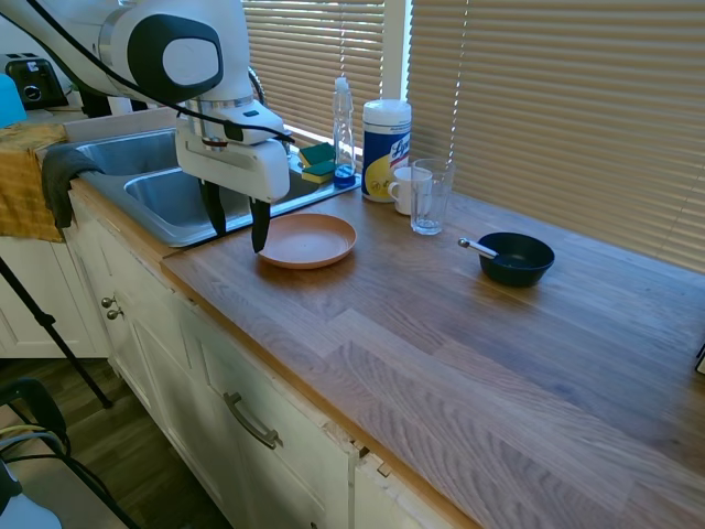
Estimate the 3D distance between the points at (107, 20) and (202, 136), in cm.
15.3
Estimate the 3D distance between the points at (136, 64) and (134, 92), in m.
0.04
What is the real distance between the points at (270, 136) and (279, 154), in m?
0.03
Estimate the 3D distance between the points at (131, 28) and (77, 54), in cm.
9.0
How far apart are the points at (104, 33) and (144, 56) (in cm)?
5.9
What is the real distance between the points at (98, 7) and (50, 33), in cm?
5.7
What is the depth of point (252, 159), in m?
0.56
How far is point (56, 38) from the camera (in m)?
0.46
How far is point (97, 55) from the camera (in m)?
0.45
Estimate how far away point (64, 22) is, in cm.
45.5
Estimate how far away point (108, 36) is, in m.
0.43
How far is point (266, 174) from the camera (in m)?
0.55
